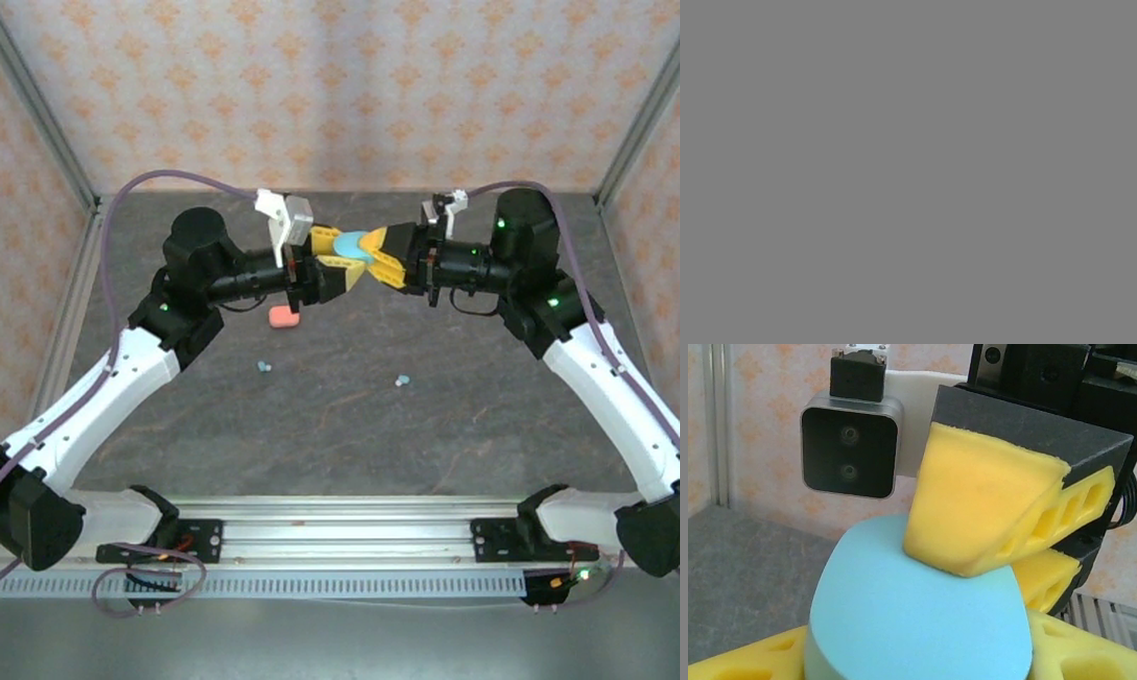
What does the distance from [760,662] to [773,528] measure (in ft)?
2.503

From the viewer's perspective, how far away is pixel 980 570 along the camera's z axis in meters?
0.083

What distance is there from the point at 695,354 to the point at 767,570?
0.397m

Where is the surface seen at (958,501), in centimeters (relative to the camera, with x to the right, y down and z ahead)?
(1.0, -0.2, 8.7)

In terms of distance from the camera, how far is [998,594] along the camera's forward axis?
0.262ft

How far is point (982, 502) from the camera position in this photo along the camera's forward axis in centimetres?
8.6

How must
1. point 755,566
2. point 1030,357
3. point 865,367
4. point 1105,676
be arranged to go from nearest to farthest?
point 1105,676, point 1030,357, point 865,367, point 755,566

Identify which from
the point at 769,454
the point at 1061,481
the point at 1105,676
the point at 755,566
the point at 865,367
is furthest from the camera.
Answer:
the point at 769,454

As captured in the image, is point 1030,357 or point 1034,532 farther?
point 1030,357

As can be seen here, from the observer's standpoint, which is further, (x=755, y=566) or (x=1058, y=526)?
(x=755, y=566)

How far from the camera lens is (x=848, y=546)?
0.085 meters

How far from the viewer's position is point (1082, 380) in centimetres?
13.0

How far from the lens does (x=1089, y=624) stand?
2.330ft

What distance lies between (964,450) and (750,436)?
78.9cm

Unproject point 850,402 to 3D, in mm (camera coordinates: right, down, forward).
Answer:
(-26, -46, 168)

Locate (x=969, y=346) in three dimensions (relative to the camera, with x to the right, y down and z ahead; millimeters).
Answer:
(90, -260, 628)

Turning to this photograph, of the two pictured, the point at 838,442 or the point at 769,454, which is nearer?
the point at 838,442

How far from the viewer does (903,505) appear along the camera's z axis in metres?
0.785

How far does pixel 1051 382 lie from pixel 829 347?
0.625 m

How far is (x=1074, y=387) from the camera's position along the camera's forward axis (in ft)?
0.426

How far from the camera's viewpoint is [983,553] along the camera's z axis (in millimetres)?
81

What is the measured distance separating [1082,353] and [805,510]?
0.772m

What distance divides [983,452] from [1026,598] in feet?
0.157
